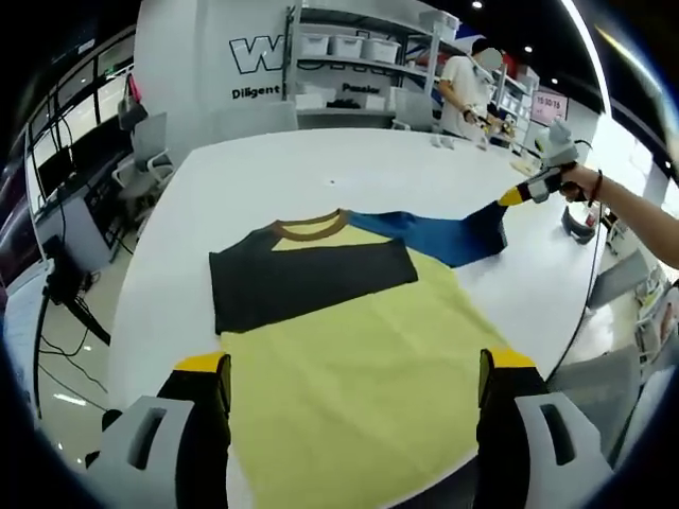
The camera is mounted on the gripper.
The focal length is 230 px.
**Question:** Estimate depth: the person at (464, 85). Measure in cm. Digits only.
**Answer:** 102.2

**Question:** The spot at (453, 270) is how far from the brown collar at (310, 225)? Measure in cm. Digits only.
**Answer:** 26.0

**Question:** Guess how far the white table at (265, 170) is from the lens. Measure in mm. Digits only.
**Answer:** 578

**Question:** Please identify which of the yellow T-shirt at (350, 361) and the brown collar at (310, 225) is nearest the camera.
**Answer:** yellow T-shirt

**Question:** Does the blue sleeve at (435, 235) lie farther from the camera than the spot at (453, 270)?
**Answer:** yes

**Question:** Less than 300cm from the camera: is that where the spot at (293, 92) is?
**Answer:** yes

